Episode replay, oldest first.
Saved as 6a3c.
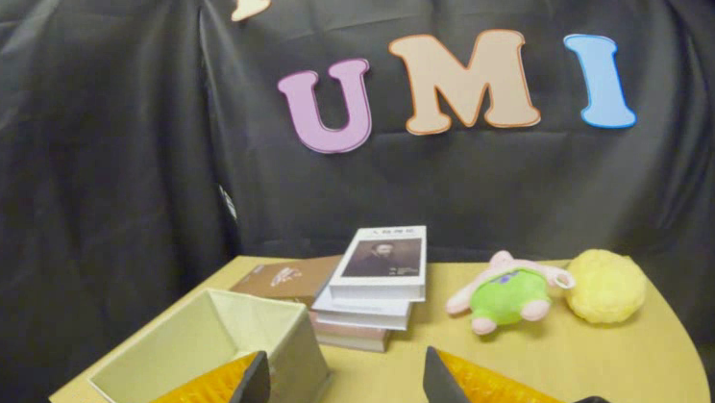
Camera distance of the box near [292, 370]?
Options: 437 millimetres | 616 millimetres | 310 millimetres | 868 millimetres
310 millimetres
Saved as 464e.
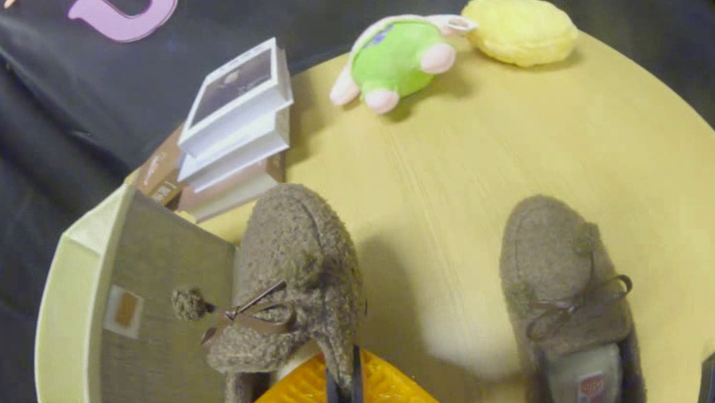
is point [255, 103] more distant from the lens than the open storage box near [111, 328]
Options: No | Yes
Yes
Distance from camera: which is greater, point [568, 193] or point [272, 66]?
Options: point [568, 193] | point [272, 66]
point [272, 66]
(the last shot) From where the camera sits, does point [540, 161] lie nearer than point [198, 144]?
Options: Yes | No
Yes
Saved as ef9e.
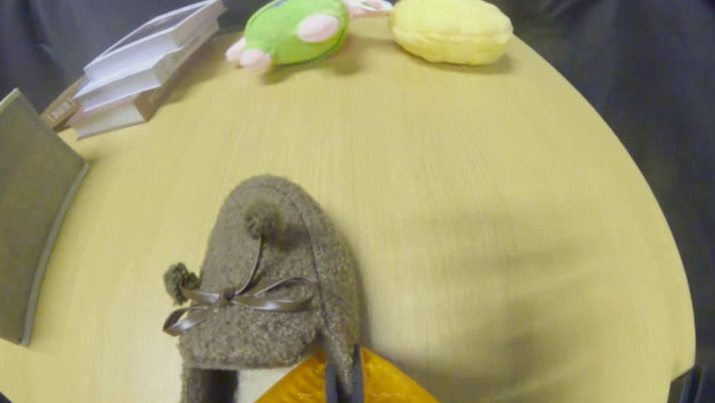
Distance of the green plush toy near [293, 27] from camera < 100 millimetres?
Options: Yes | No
No
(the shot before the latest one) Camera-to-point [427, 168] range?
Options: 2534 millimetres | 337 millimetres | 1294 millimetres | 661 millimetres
337 millimetres
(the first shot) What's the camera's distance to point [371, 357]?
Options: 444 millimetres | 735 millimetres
444 millimetres
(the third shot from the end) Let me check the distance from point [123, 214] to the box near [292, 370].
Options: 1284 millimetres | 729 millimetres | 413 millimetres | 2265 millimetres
729 millimetres
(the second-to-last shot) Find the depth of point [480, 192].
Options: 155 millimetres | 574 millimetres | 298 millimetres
298 millimetres
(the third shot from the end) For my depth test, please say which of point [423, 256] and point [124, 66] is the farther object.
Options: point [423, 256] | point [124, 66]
point [124, 66]
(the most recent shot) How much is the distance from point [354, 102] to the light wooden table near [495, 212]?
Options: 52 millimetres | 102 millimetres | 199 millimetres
199 millimetres
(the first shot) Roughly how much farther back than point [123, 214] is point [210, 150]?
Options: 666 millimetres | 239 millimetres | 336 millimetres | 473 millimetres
336 millimetres
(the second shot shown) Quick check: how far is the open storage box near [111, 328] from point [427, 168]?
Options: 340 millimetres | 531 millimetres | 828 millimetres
340 millimetres
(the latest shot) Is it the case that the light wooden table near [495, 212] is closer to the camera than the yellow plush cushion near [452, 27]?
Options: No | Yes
Yes
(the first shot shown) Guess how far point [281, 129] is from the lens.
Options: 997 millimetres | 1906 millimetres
997 millimetres
